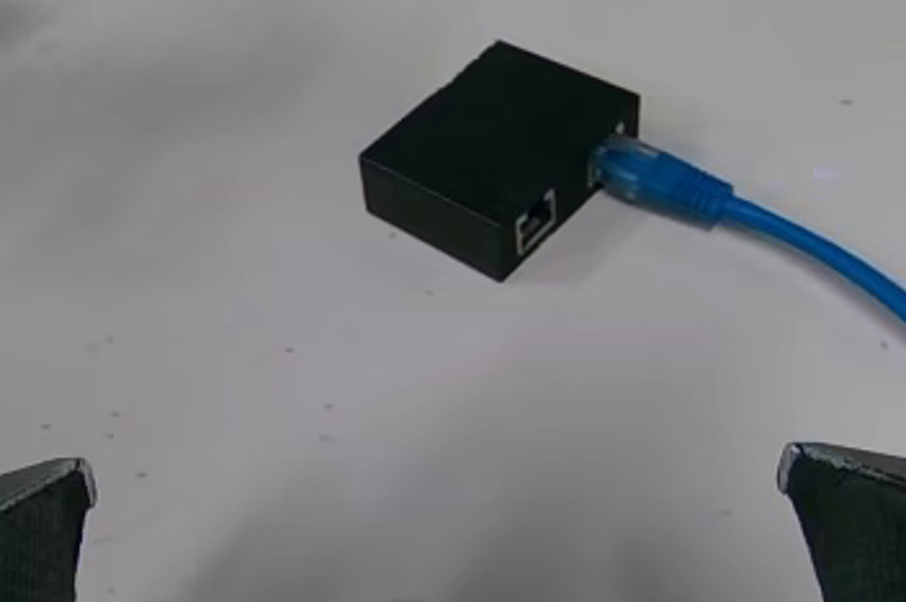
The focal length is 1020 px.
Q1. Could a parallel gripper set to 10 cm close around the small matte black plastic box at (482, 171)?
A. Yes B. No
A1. A. Yes

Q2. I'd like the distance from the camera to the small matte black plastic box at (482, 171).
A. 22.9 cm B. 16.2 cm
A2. A. 22.9 cm

